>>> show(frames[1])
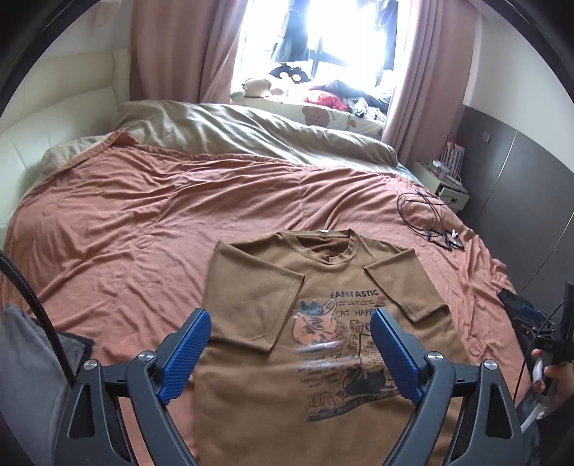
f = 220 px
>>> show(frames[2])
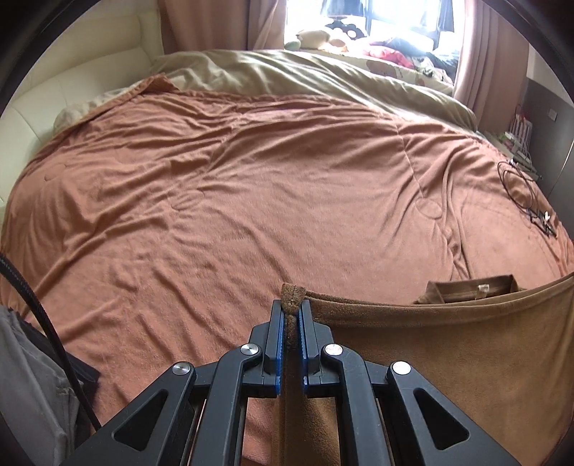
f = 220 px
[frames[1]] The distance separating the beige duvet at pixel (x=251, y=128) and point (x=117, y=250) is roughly 0.738 m.
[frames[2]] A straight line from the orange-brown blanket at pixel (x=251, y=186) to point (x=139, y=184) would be 0.202 m long.
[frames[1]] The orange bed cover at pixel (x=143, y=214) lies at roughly 0.489 m from the camera.
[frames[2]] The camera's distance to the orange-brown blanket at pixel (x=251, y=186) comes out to 0.330 m.
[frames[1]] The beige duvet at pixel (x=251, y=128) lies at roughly 0.858 m from the camera.
